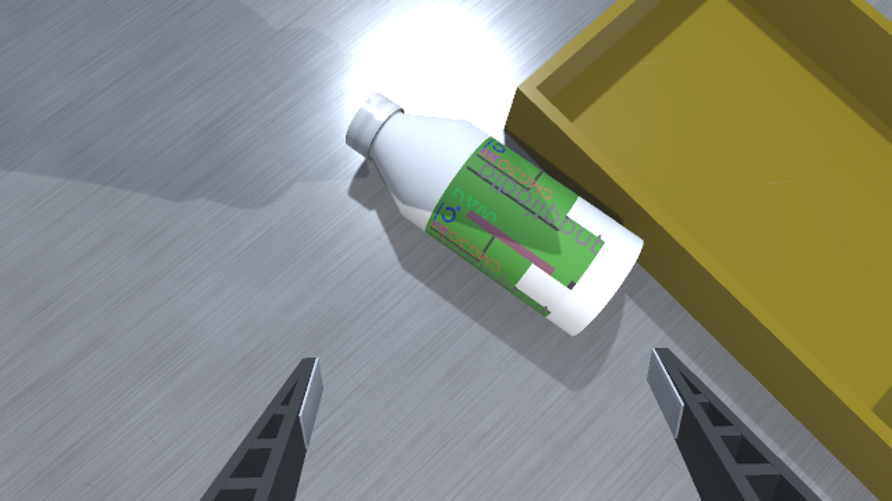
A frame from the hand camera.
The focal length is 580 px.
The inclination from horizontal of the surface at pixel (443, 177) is 20 degrees.
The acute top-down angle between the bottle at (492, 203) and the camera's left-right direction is 36 degrees.
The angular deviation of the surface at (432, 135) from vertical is 61 degrees.
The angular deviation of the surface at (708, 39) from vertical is 90 degrees.
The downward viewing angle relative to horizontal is 77 degrees.
